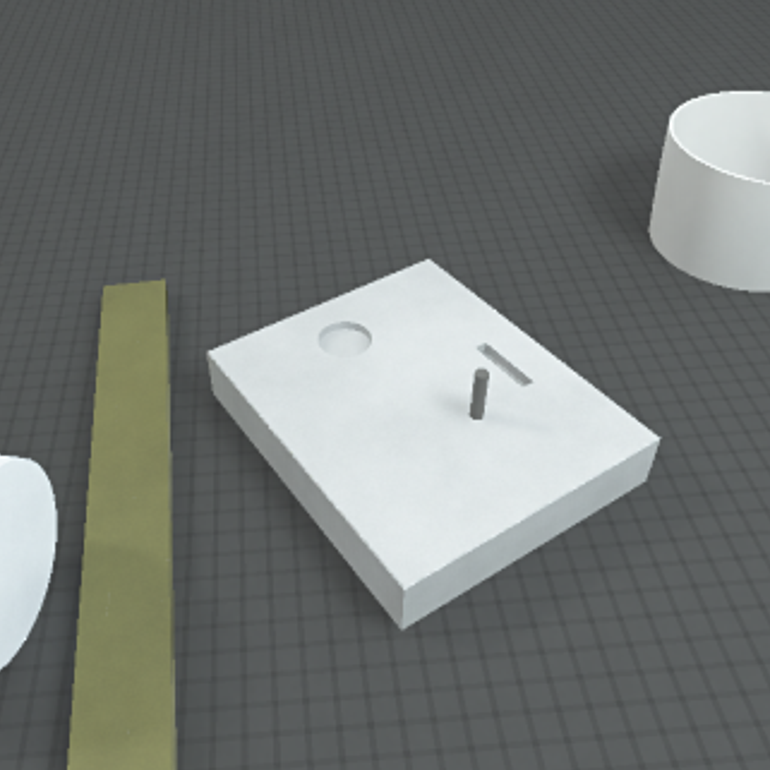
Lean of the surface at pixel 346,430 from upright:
90°
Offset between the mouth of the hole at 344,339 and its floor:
0.004 metres
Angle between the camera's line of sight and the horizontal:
44°
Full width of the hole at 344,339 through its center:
0.021 metres
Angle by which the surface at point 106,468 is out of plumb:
90°
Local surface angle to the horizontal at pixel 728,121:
87°
